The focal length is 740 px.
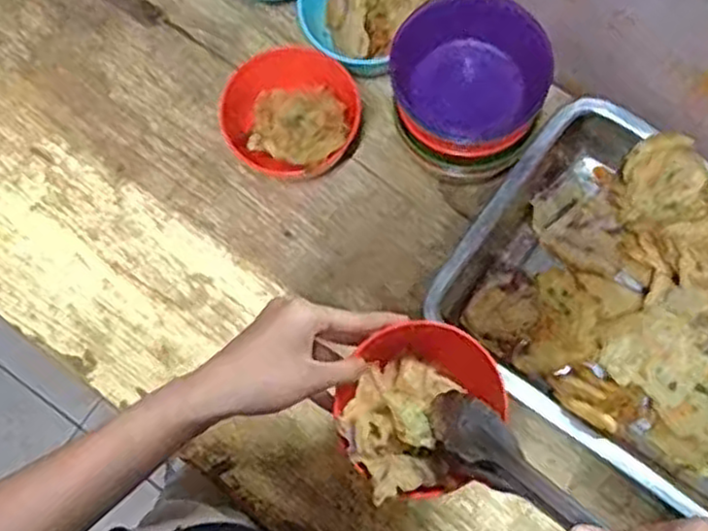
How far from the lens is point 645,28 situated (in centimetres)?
53.0

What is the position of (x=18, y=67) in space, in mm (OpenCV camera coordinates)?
(-289, -170, 676)

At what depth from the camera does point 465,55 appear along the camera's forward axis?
58.2cm

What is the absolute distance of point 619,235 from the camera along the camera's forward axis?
0.58m

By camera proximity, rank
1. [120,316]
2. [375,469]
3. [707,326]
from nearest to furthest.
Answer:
1. [375,469]
2. [707,326]
3. [120,316]

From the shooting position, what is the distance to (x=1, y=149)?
25.97 inches

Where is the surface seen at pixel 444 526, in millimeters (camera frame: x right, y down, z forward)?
(70, 201, 553)

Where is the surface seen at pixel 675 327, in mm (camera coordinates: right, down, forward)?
(243, 48, 542)

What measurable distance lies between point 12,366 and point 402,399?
3.738ft

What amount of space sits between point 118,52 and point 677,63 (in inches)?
18.42

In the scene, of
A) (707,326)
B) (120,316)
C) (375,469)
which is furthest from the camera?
(120,316)

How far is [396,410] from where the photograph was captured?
47.9 cm

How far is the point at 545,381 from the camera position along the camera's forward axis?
55.2 centimetres

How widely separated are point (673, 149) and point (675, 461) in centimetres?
24.3

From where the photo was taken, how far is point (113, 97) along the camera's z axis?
2.190 ft

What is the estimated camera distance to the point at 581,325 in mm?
549

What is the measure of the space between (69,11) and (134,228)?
0.22 m

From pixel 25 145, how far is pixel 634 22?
0.51 m

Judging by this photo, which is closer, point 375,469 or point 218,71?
point 375,469

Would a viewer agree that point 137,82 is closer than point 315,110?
No

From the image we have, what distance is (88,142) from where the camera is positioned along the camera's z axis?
66.0 cm

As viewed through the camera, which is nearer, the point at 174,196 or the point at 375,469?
the point at 375,469

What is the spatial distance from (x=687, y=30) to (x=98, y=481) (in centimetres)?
47.1
